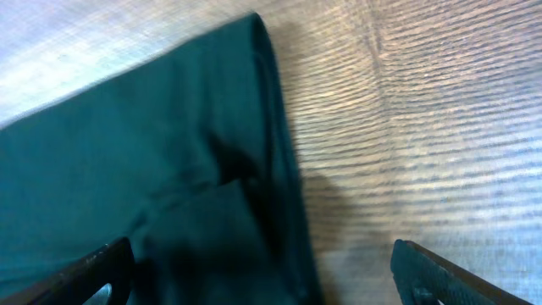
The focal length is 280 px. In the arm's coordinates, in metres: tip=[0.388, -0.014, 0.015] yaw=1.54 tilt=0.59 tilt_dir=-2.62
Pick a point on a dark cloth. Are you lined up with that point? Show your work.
Dark cloth: pixel (153, 162)
Spot straight below the gripper: (285, 238)
Offset right in the picture ≈ -0.069 m
Offset up in the picture ≈ 0.032 m
Picture right, in the arm's axes = (cos(yaw), sin(yaw)) = (cos(1.54), sin(1.54)) = (0.031, 1.000)
Picture up, in the arm's axes = (-sin(yaw), cos(yaw)) = (-1.000, 0.031)
Move = offset right × picture right + offset up × picture up = -0.069 × (0.031, 1.000) + 0.032 × (-1.000, 0.031) = (-0.034, -0.068) m
Goal = tip + move = (0.388, -0.014) + (-0.034, -0.068) = (0.354, -0.082) m
Length of the move = √((-0.034)² + (-0.068)²) = 0.076 m
Lined up (within 0.02 m)? 0.076 ≥ 0.02, so no
